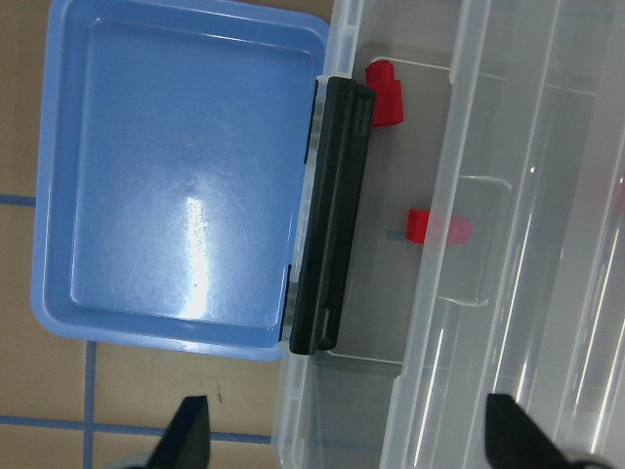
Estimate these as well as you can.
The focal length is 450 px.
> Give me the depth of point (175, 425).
~12.4 cm.
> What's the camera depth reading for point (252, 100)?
~44.4 cm.
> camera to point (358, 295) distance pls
~47.3 cm.
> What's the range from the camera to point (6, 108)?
~43.8 cm.
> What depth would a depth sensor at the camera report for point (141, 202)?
~45.3 cm.
